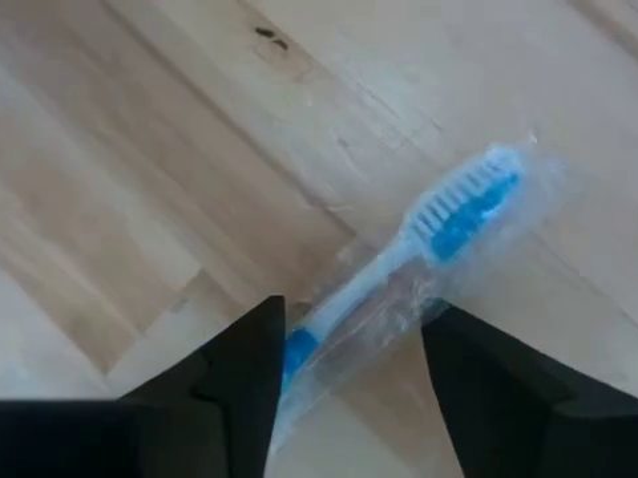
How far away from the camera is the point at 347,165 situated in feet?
0.370

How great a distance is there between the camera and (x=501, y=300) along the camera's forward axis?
109 mm

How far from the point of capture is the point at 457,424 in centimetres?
8.6

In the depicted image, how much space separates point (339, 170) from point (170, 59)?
5.6 centimetres

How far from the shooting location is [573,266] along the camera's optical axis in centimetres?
10.6

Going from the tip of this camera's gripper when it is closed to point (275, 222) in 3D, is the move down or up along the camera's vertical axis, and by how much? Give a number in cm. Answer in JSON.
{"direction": "up", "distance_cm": 2.3}

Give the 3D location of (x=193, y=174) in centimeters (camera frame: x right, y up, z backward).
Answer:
(-3.4, 1.8, -11.8)

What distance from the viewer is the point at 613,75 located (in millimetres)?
104

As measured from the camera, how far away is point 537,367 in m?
0.069

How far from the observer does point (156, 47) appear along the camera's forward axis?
0.389ft

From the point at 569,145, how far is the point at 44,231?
5.66 inches

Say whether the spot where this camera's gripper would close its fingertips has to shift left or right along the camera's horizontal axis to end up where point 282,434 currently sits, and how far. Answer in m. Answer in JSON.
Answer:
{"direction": "left", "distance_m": 0.019}

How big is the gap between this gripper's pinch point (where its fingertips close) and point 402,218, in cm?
2.7

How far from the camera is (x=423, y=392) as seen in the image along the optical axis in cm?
11.1

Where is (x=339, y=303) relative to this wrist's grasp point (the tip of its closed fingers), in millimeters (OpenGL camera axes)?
(-4, 2, -4)

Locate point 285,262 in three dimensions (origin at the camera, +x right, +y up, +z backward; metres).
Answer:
(-0.009, -0.006, -0.115)

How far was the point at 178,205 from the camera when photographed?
0.119 metres

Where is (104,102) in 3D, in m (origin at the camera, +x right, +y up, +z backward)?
(-0.061, 0.038, -0.121)

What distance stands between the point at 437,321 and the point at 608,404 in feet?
0.126

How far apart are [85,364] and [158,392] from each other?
3.09 inches

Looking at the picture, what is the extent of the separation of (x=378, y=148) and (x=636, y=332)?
77 millimetres

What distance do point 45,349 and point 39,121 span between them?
0.066 metres
